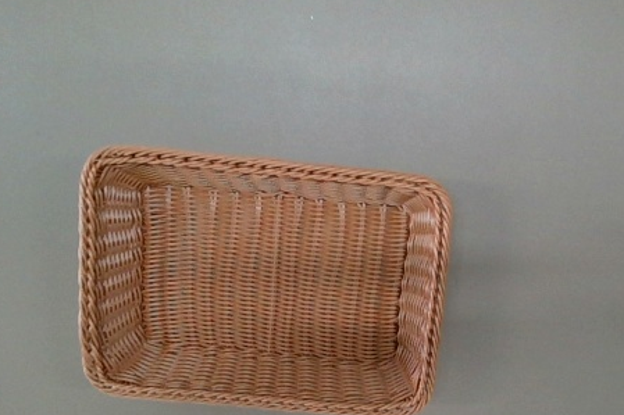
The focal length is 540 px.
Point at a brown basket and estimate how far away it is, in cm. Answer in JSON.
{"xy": [261, 283], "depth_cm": 56.6}
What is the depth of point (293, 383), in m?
0.55
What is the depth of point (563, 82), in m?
0.54
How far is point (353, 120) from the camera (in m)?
0.54
